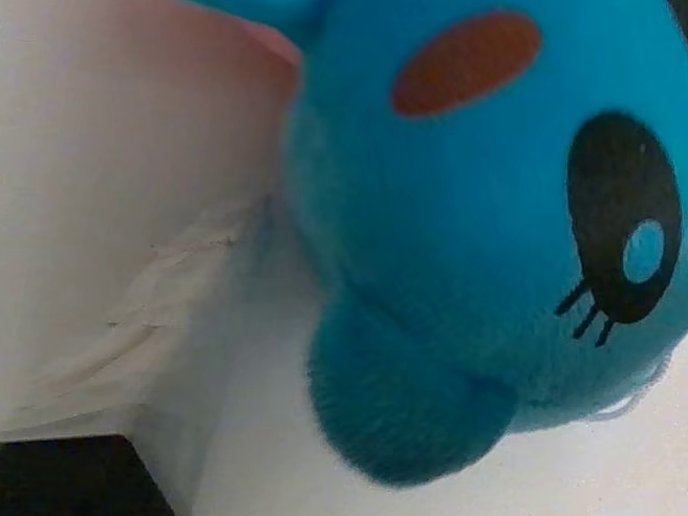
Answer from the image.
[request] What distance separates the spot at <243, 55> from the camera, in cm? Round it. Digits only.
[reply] 18
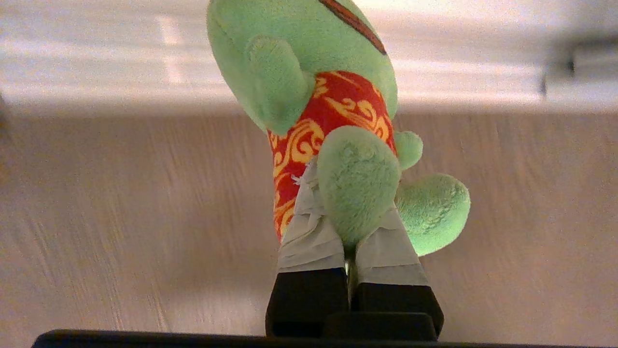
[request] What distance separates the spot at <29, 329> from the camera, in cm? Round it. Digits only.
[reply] 40
